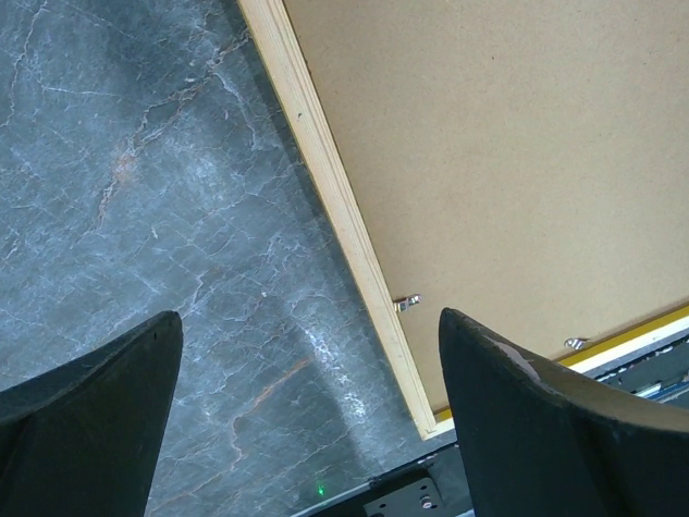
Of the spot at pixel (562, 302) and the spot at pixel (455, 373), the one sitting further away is the spot at pixel (562, 302).
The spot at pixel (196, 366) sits 29.1 cm from the camera.
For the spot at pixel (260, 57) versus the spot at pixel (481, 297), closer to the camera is the spot at pixel (260, 57).
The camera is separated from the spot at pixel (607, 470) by 6.5 cm.
